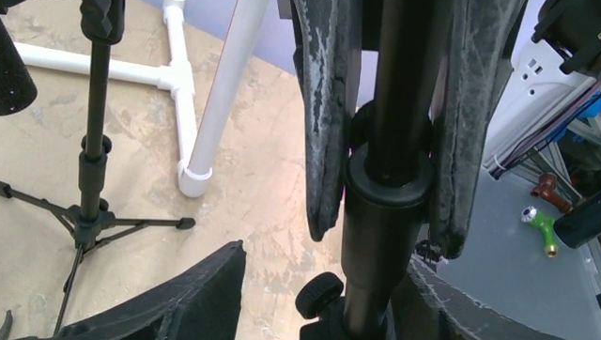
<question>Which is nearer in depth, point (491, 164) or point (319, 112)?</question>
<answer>Point (319, 112)</answer>
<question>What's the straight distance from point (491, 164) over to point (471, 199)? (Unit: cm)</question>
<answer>85.0 centimetres</answer>
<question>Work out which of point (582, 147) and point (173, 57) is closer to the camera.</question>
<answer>Point (173, 57)</answer>
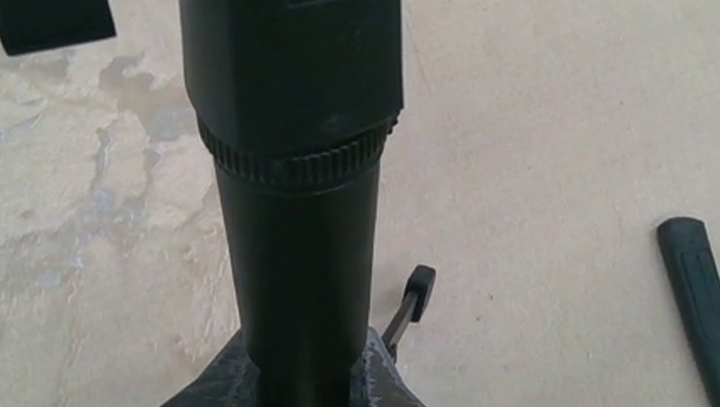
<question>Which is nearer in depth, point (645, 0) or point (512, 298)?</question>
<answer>Point (512, 298)</answer>
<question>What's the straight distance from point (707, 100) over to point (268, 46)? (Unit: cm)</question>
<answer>32.7 centimetres</answer>
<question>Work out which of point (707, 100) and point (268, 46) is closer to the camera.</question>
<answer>Point (268, 46)</answer>
